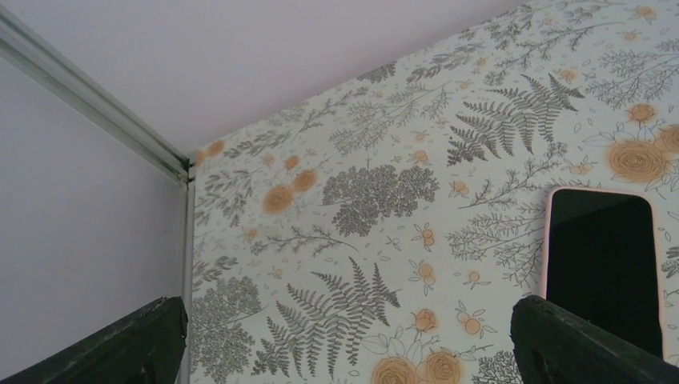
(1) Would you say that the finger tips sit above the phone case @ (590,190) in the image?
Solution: No.
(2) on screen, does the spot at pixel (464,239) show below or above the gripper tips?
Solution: In the photo, the spot at pixel (464,239) is above the gripper tips.
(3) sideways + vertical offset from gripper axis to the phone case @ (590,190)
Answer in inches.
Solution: The in-plane displacement from the gripper axis to the phone case @ (590,190) amounts to 8.3 inches right and 2.1 inches down.
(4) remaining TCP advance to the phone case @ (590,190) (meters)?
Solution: The remaining forward travel before the fingers are even with the phone case @ (590,190) is 0.201 meters.
